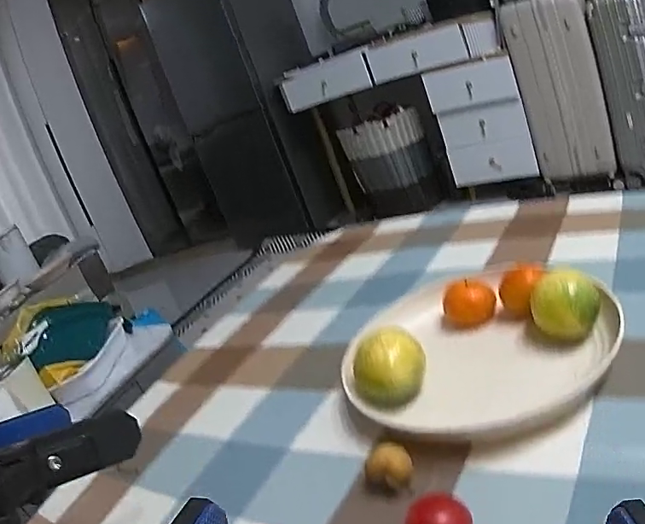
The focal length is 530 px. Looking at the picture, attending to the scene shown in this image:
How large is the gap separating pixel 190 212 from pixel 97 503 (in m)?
2.683

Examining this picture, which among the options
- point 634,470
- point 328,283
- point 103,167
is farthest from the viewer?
point 103,167

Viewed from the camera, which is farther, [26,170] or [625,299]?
[26,170]

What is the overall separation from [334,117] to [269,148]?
315 mm

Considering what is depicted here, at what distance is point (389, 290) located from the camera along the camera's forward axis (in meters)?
0.519

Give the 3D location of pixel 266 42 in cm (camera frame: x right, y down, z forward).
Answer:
(-28.7, -101.8, 227.1)

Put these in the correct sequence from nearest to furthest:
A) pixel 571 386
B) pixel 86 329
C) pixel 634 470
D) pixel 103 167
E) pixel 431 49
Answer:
pixel 634 470
pixel 571 386
pixel 86 329
pixel 431 49
pixel 103 167

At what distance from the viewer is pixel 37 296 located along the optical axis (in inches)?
52.95

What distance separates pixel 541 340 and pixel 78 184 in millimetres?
3509

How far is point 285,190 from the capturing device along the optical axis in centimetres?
238.6

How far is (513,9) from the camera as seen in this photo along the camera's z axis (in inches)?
62.68

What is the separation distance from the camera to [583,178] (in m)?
1.735

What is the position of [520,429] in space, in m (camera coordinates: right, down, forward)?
(0.107, 0.090, 0.261)

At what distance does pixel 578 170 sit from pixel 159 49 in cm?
196.5

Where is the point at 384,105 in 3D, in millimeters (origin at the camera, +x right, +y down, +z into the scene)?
(253, -709, 2281)

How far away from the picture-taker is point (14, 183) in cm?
319.3

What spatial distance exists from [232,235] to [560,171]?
168.1 centimetres

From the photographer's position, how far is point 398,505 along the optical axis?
26.0 cm

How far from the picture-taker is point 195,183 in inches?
111.35

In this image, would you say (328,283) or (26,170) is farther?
(26,170)

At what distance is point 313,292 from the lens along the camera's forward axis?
592 millimetres

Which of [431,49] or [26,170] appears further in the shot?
[26,170]

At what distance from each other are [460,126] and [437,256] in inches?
58.53
